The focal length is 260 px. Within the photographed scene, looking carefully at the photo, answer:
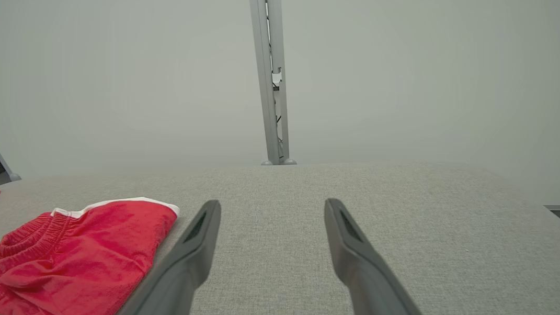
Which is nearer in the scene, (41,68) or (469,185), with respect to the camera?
(469,185)

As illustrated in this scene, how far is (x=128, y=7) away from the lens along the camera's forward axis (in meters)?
0.65

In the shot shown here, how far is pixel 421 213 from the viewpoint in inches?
12.89

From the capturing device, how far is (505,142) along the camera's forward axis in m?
0.72

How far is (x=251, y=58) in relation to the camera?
680 mm

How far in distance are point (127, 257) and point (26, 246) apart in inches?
4.47

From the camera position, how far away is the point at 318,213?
0.33 metres

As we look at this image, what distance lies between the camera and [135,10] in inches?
25.55

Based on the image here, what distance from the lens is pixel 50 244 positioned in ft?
0.87

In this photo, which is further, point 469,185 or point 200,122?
point 200,122

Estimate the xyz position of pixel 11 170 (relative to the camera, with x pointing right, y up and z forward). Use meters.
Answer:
(-0.993, -0.045, 0.884)

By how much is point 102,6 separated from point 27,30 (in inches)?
9.73

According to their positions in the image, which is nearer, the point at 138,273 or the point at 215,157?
the point at 138,273

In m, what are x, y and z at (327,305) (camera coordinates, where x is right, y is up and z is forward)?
(0.041, -0.130, 0.217)

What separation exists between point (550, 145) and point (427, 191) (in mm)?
627

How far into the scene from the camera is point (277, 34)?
65.8 cm

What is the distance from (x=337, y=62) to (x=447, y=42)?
25.2 cm

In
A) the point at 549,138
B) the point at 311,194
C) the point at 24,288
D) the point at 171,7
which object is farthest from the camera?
the point at 549,138

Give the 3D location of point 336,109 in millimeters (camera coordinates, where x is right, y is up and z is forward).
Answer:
(152, 128, 721)

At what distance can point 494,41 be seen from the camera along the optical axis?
24.52 inches

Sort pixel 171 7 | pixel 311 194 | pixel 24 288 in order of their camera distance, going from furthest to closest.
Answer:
pixel 171 7 → pixel 311 194 → pixel 24 288

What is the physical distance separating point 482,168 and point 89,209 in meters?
0.60

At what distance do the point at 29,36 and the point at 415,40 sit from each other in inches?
39.65
